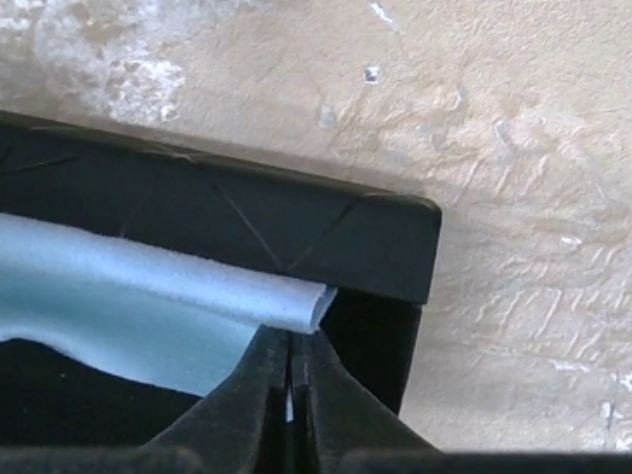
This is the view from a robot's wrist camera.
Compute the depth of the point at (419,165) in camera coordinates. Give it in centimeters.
approx. 15.7 centimeters
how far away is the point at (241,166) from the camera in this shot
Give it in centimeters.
approx. 12.9 centimeters
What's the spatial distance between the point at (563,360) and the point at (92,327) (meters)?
approx. 0.110 meters
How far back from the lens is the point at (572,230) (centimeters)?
approx. 15.7 centimeters
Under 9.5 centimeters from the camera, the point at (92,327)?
no
